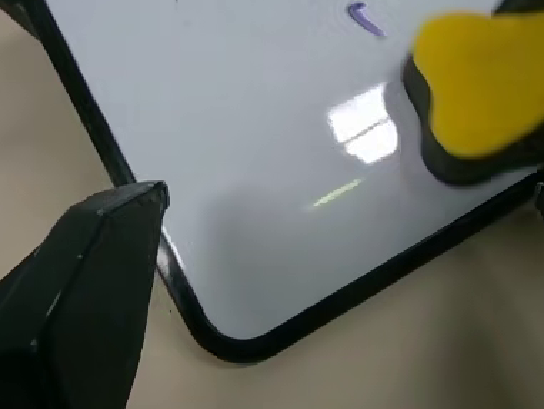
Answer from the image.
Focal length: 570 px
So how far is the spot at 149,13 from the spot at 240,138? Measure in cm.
The distance is about 4.1 cm.
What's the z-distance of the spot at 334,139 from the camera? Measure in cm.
13.5 cm from the camera.
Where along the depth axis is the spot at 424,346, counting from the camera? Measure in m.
0.135 m.
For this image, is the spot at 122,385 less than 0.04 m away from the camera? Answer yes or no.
No.
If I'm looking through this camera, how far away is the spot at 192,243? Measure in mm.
About 131 mm from the camera.
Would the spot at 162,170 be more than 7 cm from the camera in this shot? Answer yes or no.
Yes.
